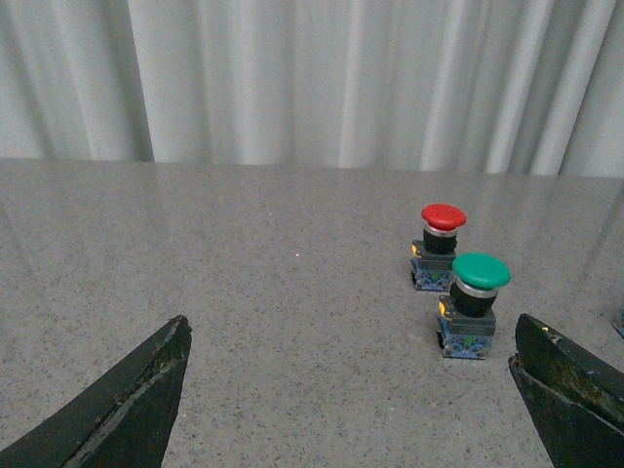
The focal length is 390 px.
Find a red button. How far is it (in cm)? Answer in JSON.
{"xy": [443, 216], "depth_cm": 33.8}
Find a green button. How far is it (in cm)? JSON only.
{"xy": [480, 270], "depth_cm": 25.9}
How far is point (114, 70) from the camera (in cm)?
62.7
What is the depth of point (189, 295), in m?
0.354
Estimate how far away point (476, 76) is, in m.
0.617
